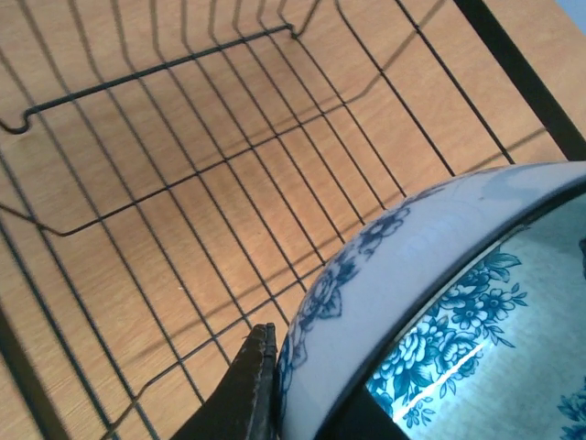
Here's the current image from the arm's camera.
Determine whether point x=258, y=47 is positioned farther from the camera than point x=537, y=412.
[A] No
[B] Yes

B

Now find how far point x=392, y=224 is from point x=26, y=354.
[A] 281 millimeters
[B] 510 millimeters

A

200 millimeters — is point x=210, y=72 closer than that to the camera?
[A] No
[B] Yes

A

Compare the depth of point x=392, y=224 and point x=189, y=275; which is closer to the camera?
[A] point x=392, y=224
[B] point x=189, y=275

A

